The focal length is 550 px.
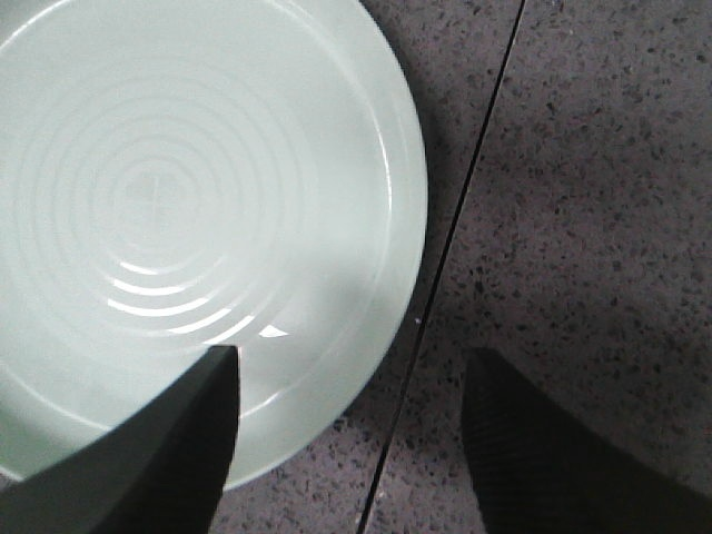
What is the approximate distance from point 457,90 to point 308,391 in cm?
11.1

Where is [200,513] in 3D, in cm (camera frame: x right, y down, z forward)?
(-2.5, 4.3, 9.1)

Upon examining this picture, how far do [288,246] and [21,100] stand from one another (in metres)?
0.109

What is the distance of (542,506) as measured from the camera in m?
0.076

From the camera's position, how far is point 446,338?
0.180 m

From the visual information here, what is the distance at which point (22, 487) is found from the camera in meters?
0.064

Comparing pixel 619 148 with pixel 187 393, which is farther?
pixel 619 148

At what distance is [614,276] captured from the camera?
17.6 cm

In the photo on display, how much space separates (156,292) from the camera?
7.40 inches

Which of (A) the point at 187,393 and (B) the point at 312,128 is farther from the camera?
(B) the point at 312,128

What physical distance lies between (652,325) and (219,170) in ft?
0.488

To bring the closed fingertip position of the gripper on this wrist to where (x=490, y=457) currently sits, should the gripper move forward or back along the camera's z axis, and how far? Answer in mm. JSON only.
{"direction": "back", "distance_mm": 22}

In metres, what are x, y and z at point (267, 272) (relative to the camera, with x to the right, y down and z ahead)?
(-0.029, 0.007, 0.184)

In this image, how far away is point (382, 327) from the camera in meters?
0.172

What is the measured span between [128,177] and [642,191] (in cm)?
17.1

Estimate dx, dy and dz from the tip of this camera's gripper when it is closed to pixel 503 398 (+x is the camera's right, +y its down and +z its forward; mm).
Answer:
(25, -4, -26)

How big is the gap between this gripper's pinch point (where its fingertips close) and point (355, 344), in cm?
5.5

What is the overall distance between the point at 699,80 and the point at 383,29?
10.3cm

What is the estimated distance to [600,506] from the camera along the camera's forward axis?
65mm

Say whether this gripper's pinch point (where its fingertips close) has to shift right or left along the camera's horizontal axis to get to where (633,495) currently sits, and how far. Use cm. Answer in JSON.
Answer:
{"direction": "right", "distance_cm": 3.4}

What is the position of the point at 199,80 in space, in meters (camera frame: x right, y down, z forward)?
(-0.053, -0.058, 0.190)

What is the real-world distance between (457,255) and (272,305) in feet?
0.209

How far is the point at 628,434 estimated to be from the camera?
0.171 meters

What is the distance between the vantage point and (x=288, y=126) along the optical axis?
186 mm
